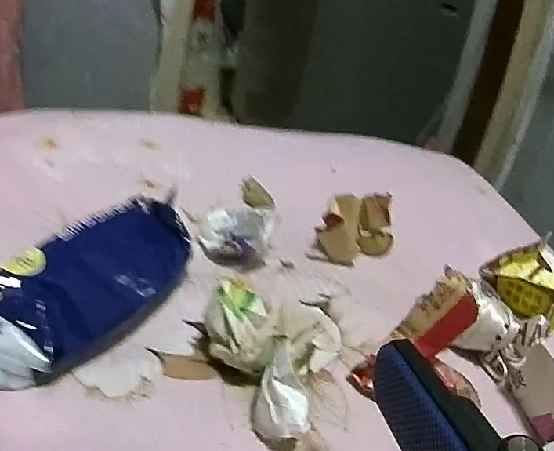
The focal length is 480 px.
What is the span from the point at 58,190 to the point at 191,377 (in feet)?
0.468

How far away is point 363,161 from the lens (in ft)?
1.274

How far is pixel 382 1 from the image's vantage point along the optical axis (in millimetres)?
1087

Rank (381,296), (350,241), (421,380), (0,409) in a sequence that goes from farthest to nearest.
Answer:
1. (350,241)
2. (381,296)
3. (0,409)
4. (421,380)

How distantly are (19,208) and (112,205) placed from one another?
0.052 m

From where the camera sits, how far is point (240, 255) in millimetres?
241

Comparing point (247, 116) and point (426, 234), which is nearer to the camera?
point (426, 234)

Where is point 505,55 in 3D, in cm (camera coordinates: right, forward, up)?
(51.4, 91.4, 35.0)

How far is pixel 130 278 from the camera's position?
0.180m

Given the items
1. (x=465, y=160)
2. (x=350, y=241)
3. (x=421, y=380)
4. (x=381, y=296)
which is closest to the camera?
(x=421, y=380)

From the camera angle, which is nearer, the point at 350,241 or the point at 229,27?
the point at 350,241

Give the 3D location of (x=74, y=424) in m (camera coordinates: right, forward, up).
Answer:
(-0.063, 0.138, -0.066)

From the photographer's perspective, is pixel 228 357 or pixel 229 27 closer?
pixel 228 357

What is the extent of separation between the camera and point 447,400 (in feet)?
0.297

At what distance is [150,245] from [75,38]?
55.5cm

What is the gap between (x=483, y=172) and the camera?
1020mm

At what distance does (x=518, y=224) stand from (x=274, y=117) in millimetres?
1007

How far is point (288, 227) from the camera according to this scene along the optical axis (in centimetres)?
28.5

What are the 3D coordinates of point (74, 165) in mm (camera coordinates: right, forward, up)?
(-122, 272, 37)

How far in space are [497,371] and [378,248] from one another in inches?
4.21

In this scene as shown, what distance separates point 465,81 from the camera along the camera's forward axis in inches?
48.77

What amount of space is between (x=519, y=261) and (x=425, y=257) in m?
0.062

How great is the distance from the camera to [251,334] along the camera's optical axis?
0.168 meters
